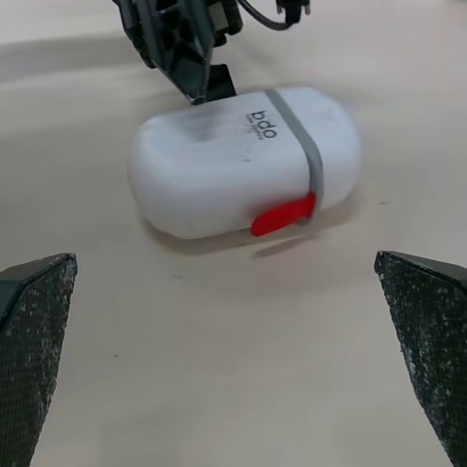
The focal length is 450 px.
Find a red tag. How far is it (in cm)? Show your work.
Pixel: (293, 211)
Opposite edges: (250, 228), (316, 202)
Apparent size = √((316 − 250)² + (228 − 202)²) = 71 px
Real size ≈ 3.2 cm
Depth = focal length × real size / apparent size = 450 × 3.2 / 71 = 20.3 cm
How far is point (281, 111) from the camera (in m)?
0.21
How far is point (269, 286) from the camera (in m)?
0.20
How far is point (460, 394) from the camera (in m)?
0.07
